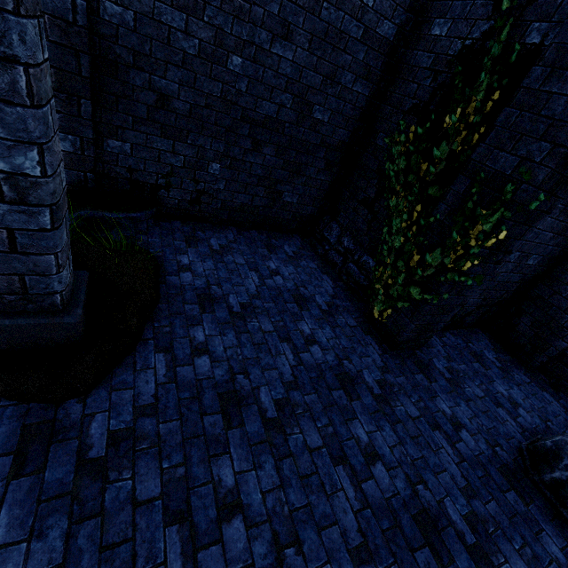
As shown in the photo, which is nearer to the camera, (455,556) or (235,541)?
(235,541)

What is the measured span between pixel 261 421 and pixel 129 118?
14.2 ft

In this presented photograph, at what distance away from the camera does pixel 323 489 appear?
2.53 m

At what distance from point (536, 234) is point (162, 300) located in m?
5.33

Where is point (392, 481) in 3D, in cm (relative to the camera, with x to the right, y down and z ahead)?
(107, 194, 279)

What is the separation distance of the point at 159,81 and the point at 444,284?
464cm

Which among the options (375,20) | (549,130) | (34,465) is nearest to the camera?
(34,465)

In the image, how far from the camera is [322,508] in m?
2.41

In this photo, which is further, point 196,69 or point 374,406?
point 196,69

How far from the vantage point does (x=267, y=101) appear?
4469mm

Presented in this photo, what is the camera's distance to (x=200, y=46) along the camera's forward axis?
12.3ft

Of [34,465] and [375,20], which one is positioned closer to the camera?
[34,465]

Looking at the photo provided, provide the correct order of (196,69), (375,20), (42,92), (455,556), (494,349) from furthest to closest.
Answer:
1. (494,349)
2. (375,20)
3. (196,69)
4. (455,556)
5. (42,92)

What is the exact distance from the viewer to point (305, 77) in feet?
14.6

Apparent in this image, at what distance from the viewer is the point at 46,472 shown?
201cm

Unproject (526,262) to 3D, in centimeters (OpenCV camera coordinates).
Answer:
(397, -36, 464)

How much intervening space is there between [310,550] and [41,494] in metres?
1.95

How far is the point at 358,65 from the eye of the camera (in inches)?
181

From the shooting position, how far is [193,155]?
461 cm

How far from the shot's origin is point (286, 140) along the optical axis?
16.3 feet

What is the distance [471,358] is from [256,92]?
562 cm

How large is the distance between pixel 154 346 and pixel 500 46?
17.2 feet

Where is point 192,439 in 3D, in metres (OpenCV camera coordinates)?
(-0.80, 1.36, 2.48)
